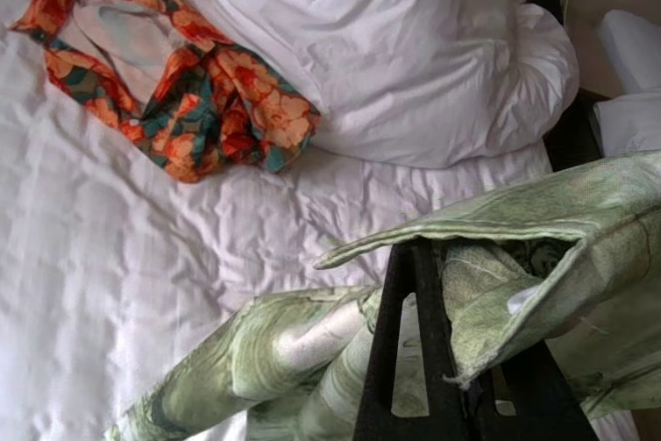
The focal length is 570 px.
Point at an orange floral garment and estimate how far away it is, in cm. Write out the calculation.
Pixel: (179, 79)
Edges: (119, 132), (206, 19)
Apparent size = sqrt((206 - 119)**2 + (132 - 19)**2) = 143 px
Actual size ~ 21.7 cm
Depth = focal length * actual size / apparent size = 570 * 21.7 / 143 = 86.5 cm
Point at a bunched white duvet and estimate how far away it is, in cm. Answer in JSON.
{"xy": [398, 53], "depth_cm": 90.5}
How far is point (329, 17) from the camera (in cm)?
86.6
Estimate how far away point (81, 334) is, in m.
0.660
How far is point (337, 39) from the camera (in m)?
0.879
